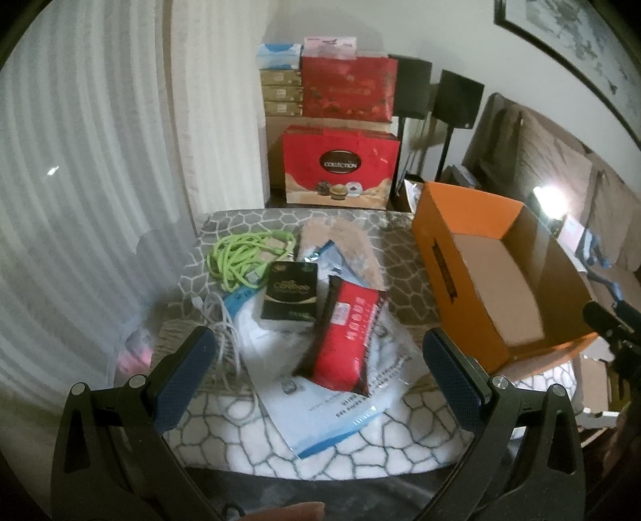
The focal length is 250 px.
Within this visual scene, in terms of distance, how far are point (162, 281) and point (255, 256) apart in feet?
1.040

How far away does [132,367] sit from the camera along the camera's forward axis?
0.414 meters

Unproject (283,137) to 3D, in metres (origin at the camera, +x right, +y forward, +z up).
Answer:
(-0.096, 0.624, 0.335)

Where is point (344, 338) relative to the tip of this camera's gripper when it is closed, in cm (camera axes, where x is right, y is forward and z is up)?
(2.2, 6.9, -3.2)

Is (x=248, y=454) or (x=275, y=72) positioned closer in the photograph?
(x=248, y=454)

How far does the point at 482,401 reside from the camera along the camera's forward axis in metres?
0.055

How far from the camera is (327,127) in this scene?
0.668 metres

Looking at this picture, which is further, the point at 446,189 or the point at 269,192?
the point at 269,192

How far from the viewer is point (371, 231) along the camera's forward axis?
41.0 centimetres

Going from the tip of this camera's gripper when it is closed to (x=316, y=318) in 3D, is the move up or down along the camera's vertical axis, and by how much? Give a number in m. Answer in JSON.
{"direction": "down", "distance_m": 0.023}

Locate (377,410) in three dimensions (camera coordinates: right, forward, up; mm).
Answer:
(55, 194, -140)

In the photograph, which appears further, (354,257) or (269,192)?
(269,192)

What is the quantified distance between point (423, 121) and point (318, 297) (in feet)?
3.621

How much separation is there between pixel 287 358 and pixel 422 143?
3.868 feet

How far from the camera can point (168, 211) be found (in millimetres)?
407

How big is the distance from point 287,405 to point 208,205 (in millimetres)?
397

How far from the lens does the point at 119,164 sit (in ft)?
0.951

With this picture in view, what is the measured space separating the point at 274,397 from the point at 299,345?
0.190 ft

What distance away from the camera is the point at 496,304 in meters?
0.301

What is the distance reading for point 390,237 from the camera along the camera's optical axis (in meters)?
0.402

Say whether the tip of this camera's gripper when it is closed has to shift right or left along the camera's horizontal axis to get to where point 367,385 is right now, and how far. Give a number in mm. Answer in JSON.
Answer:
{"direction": "right", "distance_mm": 42}

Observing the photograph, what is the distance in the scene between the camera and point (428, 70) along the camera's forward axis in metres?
0.572

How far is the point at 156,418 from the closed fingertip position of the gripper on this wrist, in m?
0.094

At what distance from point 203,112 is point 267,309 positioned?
361 millimetres

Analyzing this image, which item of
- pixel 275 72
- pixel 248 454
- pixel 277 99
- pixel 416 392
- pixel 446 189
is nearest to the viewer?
pixel 248 454

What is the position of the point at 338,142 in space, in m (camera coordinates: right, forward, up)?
(0.057, 0.631, 0.323)

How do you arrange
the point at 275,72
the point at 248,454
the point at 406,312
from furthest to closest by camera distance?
the point at 275,72 → the point at 406,312 → the point at 248,454
